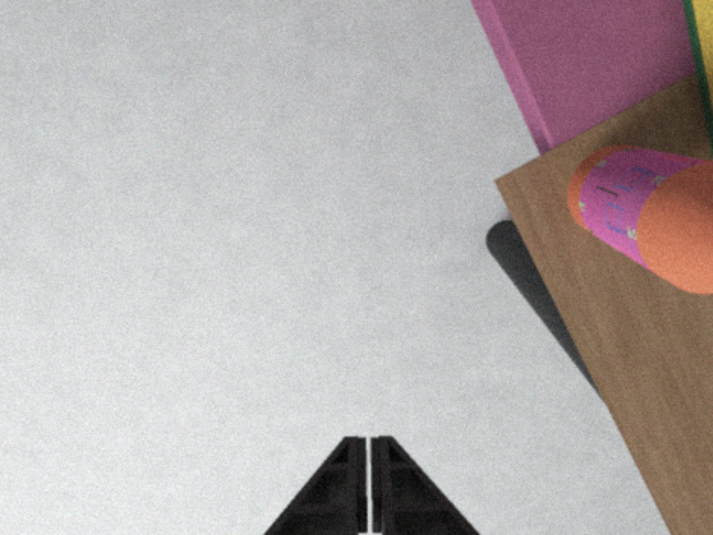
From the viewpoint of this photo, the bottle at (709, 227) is 157 mm away.
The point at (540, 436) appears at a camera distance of 1219 mm.
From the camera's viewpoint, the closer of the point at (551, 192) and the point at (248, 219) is the point at (551, 192).
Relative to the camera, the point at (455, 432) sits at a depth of 1220 mm.
